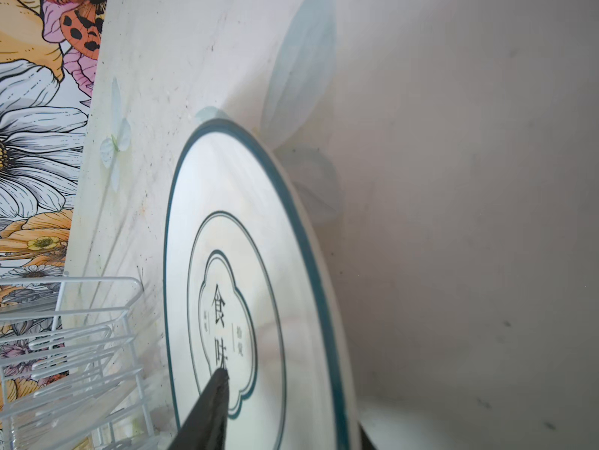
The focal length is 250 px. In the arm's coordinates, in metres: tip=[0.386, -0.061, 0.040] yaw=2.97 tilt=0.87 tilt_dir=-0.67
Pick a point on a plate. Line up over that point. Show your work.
Plate: pixel (252, 312)
Going straight down, the gripper lands at: (285, 369)
Error right in the picture ≈ -0.023 m
Error up in the picture ≈ 0.015 m
Picture right, in the arm's axes = (cos(yaw), sin(yaw)) = (cos(2.97), sin(2.97)) = (-0.985, 0.171)
Picture up, in the arm's axes = (-sin(yaw), cos(yaw)) = (-0.171, -0.985)
Move = error right · picture right + error up · picture up = -0.023 · (-0.985, 0.171) + 0.015 · (-0.171, -0.985) = (0.020, -0.019) m
Goal = tip + move = (0.386, -0.061) + (0.020, -0.019) = (0.406, -0.080) m
Length of the move = √(0.020² + (-0.019)²) = 0.028 m
Lined up before moving (within 0.02 m)? 0.028 ≥ 0.02, so no
